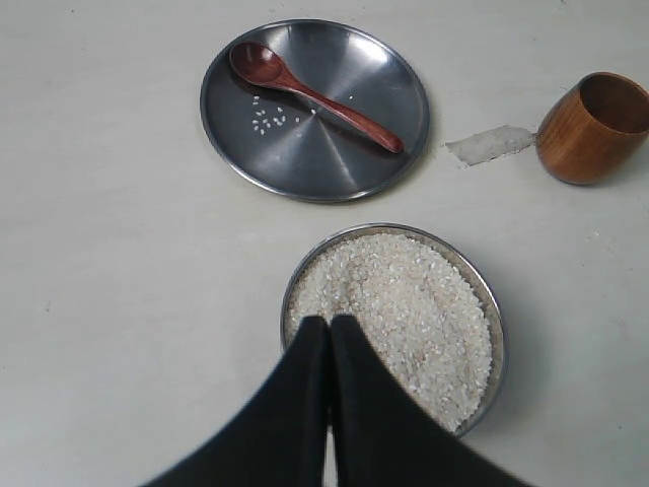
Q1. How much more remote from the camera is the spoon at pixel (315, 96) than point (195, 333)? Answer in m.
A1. 0.095 m.

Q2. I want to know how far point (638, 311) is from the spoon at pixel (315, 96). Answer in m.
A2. 0.317 m.

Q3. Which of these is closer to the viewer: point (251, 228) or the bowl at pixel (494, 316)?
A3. The bowl at pixel (494, 316).

